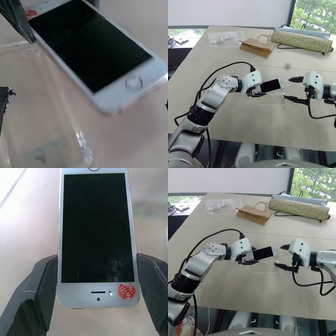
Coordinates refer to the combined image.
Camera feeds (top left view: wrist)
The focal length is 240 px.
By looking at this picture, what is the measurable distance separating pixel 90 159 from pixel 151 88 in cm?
7.1

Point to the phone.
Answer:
[96,50]

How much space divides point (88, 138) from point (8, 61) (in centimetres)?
10.0

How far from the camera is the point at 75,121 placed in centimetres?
20.2

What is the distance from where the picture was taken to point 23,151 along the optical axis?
18.1 cm

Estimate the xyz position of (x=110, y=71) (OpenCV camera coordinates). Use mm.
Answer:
(18, -8, 168)

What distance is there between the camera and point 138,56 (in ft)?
0.575

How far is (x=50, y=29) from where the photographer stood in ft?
0.632

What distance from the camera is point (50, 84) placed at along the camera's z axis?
0.711 ft

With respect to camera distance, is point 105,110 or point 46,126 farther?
point 46,126

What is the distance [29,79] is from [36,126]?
0.146 feet

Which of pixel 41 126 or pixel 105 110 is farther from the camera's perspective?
pixel 41 126

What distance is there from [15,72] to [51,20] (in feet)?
0.188

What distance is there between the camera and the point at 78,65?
0.565 ft

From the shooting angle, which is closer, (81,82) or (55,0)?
(81,82)

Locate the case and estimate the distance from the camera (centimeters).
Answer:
(34, 131), 19.1 centimeters

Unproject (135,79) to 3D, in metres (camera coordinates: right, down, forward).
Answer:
(0.034, -0.003, 0.165)

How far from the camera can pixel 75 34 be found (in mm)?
189

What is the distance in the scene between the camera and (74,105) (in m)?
0.210
